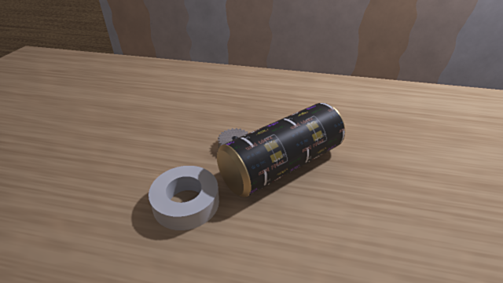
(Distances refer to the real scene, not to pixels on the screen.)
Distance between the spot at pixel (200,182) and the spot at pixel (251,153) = 0.057 m
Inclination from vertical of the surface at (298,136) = 54 degrees
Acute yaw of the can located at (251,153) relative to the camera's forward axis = 53 degrees
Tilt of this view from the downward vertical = 52 degrees
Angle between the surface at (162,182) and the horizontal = 0 degrees
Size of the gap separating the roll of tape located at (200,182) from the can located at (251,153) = 0.010 m
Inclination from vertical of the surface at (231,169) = 0 degrees
